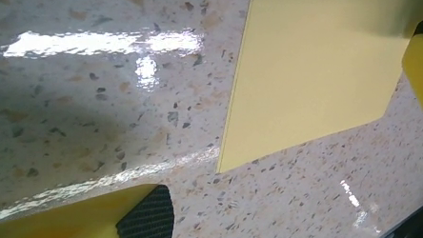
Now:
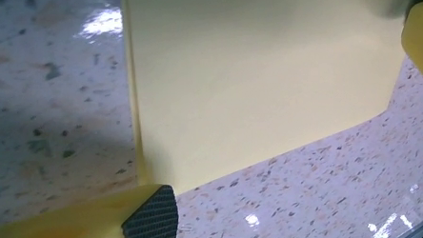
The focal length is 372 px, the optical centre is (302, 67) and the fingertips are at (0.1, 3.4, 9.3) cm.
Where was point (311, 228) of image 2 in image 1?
[311, 221]
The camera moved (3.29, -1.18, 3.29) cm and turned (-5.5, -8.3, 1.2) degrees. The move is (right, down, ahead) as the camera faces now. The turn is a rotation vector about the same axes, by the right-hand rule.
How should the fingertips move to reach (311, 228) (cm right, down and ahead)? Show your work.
Same point in image 1: (311, 221)
Lens distortion: small
Corrected for the turn = (311, 221) rotated by (5.5, 8.3, -1.2) degrees = (367, 182)
Parallax in x = 367 - 311 = 56 px
Pixels from centre = 367 - 302 = 65 px
Depth = (focal length · move right - pixels from centre · move ahead) / parallax = (372 · 3.29 - 65 · 3.29) / 56 = (1223.88 - 213.85) / 56 = 1010.03 / 56 = 18.0 cm
Right of the camera = (x - centre x) · depth / focal length = (311 - 302) · 18.0 / 372 = 0.4 cm
Down from the camera = (y - centre y) · depth / focal length = (228 - 67) · 18.0 / 372 = 7.8 cm
From the fingertips = (right, down, depth) - fingertips = (0.4, 7.8, 18.0) - (0.1, 3.4, 9.3) = (0.3, 4.4, 8.7) cm
Between the fingers? no
